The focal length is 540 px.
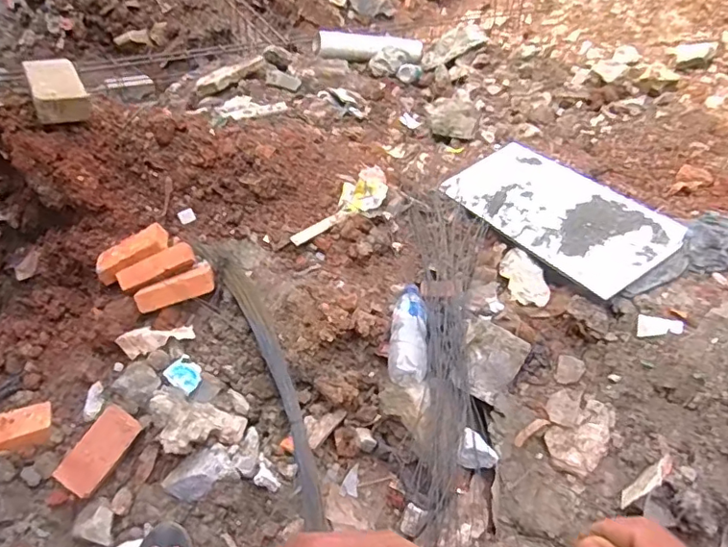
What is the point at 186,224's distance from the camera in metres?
1.268

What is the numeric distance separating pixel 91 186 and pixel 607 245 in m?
1.125

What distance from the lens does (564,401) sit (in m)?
1.003

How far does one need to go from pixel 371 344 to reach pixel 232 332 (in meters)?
0.288

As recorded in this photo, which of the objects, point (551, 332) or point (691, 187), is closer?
point (551, 332)

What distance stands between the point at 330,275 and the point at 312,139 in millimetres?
433

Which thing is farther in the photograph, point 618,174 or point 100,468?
point 618,174

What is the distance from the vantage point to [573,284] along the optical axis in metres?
1.103

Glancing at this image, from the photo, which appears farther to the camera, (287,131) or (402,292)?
(287,131)

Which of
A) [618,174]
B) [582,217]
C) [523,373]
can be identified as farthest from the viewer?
[618,174]

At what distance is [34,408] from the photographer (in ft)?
3.586

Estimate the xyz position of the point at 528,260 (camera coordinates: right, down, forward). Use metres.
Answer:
(0.344, -0.027, 1.152)

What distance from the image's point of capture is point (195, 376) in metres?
1.054

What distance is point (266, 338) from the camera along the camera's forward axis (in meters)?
1.062

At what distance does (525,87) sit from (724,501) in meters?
1.391

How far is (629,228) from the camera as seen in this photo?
3.781 ft

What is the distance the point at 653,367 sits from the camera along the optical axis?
3.158 ft

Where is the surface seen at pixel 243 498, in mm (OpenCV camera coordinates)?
(-210, 392, 918)

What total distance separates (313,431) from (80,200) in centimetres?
75.1

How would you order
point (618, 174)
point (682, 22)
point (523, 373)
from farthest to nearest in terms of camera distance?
point (682, 22), point (618, 174), point (523, 373)

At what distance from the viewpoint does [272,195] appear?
1269 millimetres

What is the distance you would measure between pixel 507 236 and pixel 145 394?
82.9 centimetres

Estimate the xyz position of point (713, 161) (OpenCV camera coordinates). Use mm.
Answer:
(818, -260, 1319)
